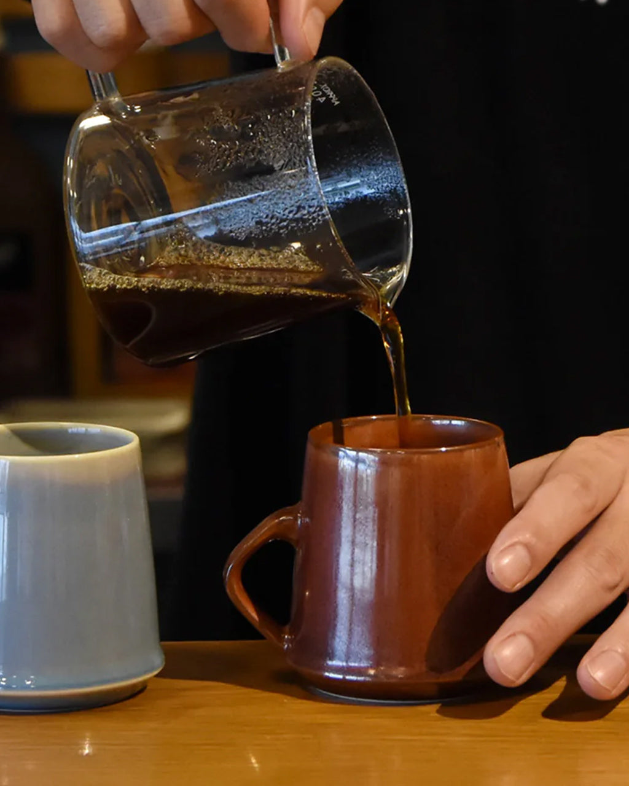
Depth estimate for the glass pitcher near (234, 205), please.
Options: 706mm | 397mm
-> 706mm
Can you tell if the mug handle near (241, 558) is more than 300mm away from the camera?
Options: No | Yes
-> Yes
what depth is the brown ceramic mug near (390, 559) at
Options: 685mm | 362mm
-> 685mm
